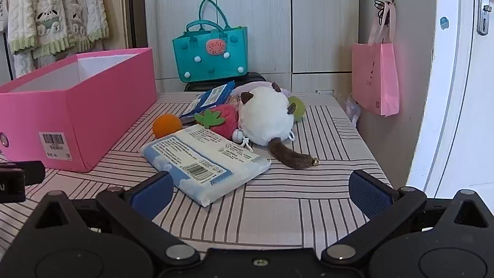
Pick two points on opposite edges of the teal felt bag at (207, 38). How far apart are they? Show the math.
Physical size ≈ 30.8 cm
Edge pixels: (173, 43), (247, 34)
Size in pixels = sqrt((247 - 173)^2 + (43 - 34)^2) = 75 px
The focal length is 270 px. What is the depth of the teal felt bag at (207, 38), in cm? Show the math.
Depth = focal length * physical size / size in pixels = 270 * 30.8 / 75 = 110.9 cm
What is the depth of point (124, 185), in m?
0.274
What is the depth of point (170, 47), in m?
1.244
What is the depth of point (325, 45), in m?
1.298
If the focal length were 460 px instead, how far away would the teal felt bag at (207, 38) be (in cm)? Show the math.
Depth = focal length * physical size / size in pixels = 460 * 30.8 / 75 = 188.9 cm
